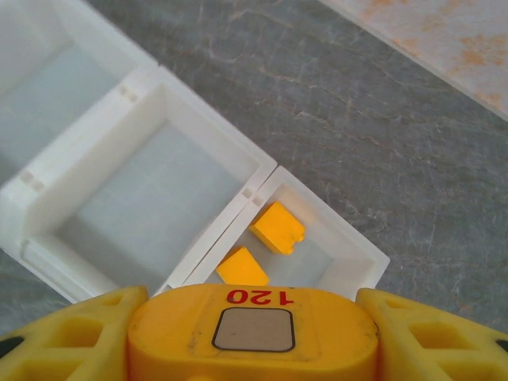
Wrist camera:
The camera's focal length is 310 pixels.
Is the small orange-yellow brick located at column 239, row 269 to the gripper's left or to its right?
left

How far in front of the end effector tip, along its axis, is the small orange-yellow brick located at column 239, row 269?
141 millimetres

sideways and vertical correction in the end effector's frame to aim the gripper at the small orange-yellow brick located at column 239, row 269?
left: 16 millimetres, then down: 108 millimetres

